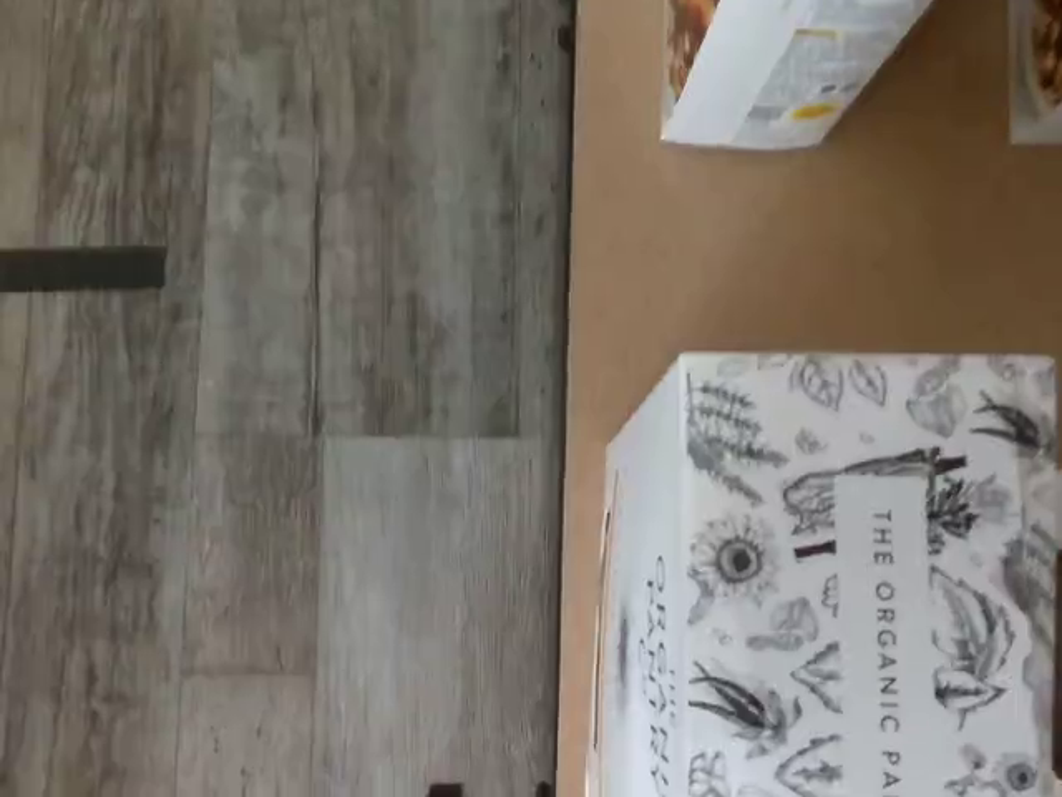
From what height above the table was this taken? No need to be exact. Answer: 0.35 m
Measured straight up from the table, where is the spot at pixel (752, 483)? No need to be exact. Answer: 0.18 m
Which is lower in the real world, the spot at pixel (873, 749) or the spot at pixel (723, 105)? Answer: the spot at pixel (723, 105)
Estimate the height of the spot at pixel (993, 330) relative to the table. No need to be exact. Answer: 0.00 m
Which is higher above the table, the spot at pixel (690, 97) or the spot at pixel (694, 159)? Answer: the spot at pixel (690, 97)
